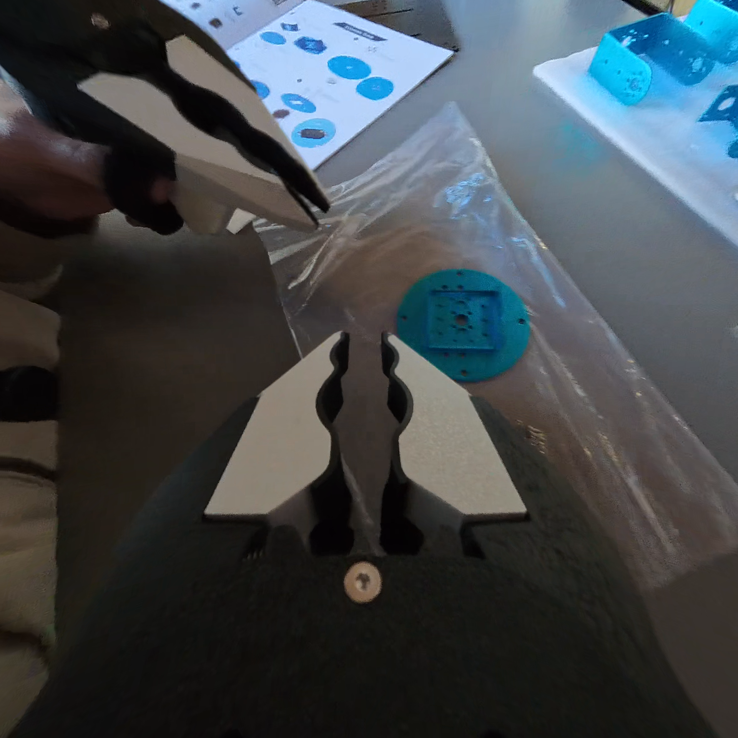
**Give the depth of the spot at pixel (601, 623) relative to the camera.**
4.8 centimeters

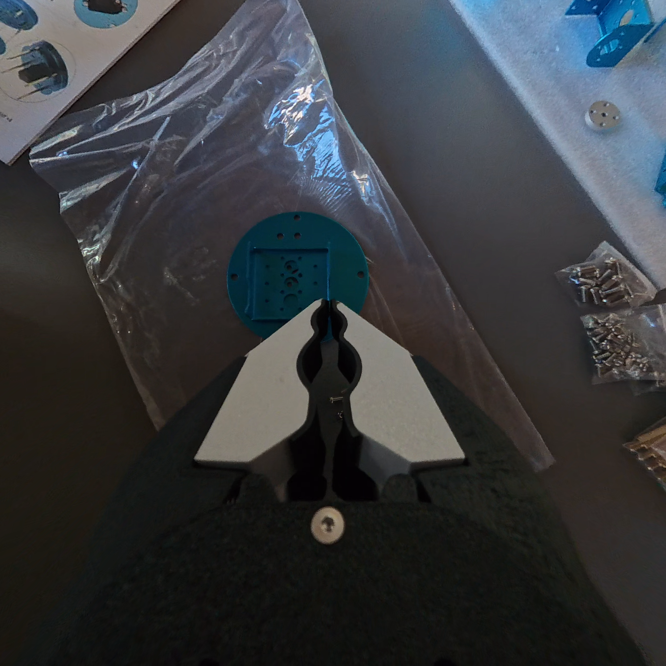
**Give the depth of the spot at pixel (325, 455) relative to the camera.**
14.6 centimeters

